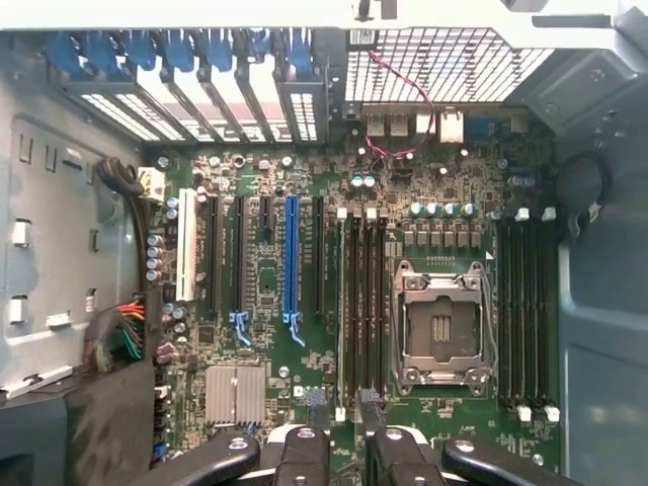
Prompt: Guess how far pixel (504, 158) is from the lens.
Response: about 31.7 cm

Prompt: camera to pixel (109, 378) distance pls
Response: about 23.3 cm

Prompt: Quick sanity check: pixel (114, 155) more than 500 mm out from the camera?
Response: no

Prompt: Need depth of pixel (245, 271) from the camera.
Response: about 31.1 cm

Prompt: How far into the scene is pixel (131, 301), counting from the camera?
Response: about 28.9 cm

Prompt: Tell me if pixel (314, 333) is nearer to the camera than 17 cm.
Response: no

